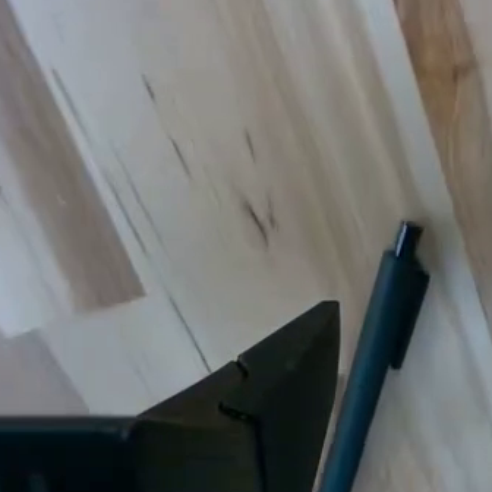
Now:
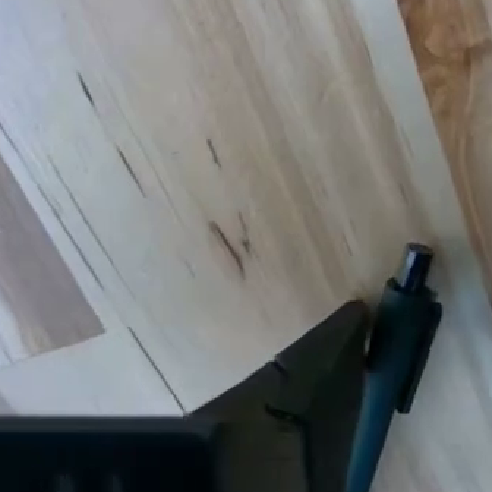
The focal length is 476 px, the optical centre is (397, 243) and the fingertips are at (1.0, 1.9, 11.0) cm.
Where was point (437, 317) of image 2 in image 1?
[425, 283]
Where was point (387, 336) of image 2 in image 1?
[382, 298]
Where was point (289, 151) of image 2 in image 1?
[311, 145]
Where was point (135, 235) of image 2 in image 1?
[179, 211]
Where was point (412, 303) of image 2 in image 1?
[404, 268]
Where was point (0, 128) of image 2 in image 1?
[75, 117]
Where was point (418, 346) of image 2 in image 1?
[408, 308]
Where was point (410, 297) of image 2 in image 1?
[403, 263]
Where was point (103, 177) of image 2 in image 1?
[156, 162]
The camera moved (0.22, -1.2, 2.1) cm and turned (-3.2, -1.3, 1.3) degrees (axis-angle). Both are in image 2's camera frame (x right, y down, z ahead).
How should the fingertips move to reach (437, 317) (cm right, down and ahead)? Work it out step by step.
Same point in image 1: (425, 283)
Lens distortion: small
Corrected for the turn = (425, 283) rotated by (3.2, 1.3, -1.3) degrees = (436, 256)
Shift in y = 256 − 317 = -61 px
Pixels from centre = 256 − 243 = 13 px
Depth = (focal length × move down − pixels from centre × move ahead) / shift = (476 × (-1.2) − 13 × 2.1) / (-61) = (-571.2 − 27.3) / (-61) = -598.5 / (-61) = 9.8 cm
Right of the camera = (x − centre x) × depth / focal length = (437 − 397) × 9.8 / 476 = 0.8 cm
Down from the camera = (y − centre y) × depth / focal length = (317 − 243) × 9.8 / 476 = 1.5 cm
From the fingertips = (right, down, depth) − fingertips = (0.8, 1.5, 9.8) − (1.0, 1.9, 11.0) = (-0.2, -0.4, -1.2) cm
Between the fingers? yes
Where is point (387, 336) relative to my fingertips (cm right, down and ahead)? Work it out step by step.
Same point in image 1: (382, 298)
Lens distortion: small
Corrected for the turn = (382, 298) rotated by (3.2, 1.3, -1.3) degrees = (394, 271)
Shift in y = 271 − 336 = -65 px
Pixels from centre = 271 − 243 = 28 px
Depth = (focal length × move down − pixels from centre × move ahead) / shift = (476 × (-1.2) − 28 × 2.1) / (-65) = (-571.2 − 58.8) / (-65) = -630 / (-65) = 9.7 cm
Right of the camera = (x − centre x) × depth / focal length = (387 − 397) × 9.7 / 476 = -0.2 cm
Down from the camera = (y − centre y) × depth / focal length = (336 − 243) × 9.7 / 476 = 1.9 cm
From the fingertips = (right, down, depth) − fingertips = (-0.2, 1.9, 9.7) − (1.0, 1.9, 11.0) = (-1.2, 0.0, -1.3) cm
Between the fingers? yes
